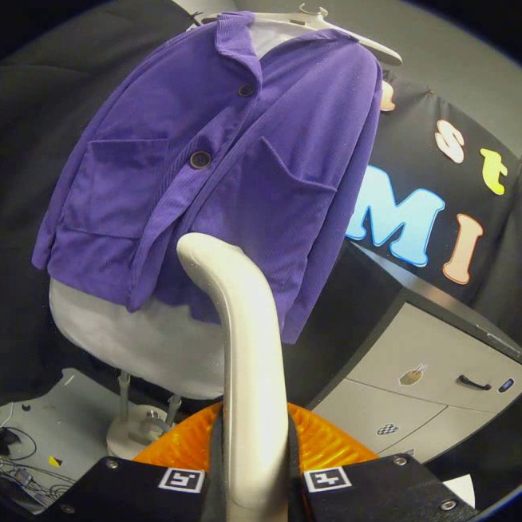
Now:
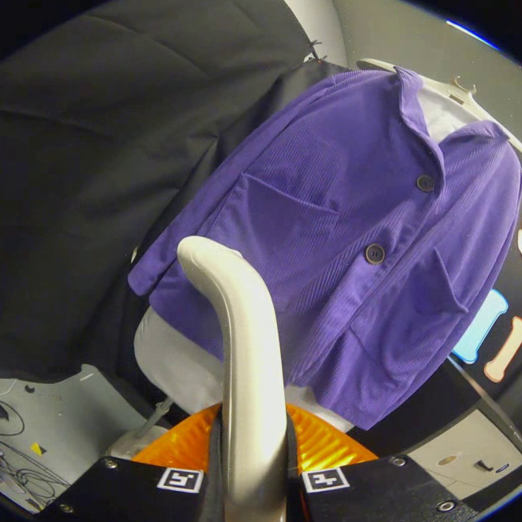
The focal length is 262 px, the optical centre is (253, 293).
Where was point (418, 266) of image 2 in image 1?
[248, 157]
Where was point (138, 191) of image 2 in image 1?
[48, 190]
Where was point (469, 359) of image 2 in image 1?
[419, 262]
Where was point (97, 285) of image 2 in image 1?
[41, 287]
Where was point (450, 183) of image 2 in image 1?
[278, 83]
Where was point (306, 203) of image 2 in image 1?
[137, 140]
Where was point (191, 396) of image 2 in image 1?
[103, 346]
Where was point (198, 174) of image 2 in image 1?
hidden
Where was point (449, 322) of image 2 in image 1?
[314, 205]
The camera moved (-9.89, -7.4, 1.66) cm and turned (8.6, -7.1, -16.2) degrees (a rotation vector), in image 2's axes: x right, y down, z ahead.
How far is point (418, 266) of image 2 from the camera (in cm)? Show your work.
Same point in image 1: (248, 157)
Lens distortion: too large to triangulate
Depth by eye ~ 21.3 cm
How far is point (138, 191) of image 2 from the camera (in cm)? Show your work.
Same point in image 1: (48, 190)
Lens distortion: too large to triangulate
Depth by eye ~ 65.5 cm
